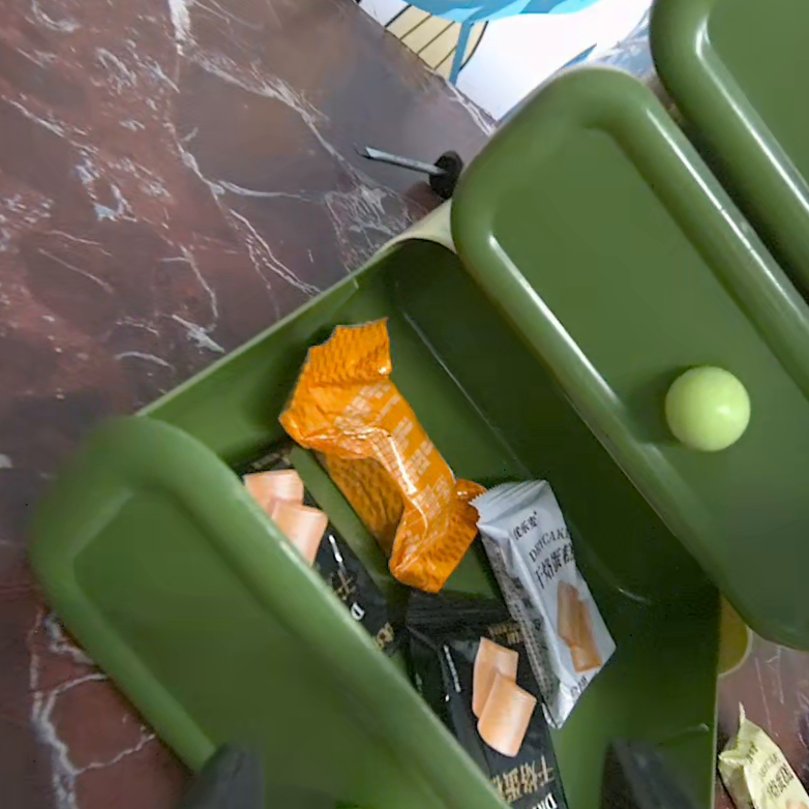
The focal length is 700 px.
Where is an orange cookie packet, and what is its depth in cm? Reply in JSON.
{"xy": [352, 419], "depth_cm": 22.7}
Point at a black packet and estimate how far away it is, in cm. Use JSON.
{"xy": [448, 622], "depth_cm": 22.1}
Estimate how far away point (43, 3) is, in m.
0.266
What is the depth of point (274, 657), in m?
0.137
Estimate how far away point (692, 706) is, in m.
0.258
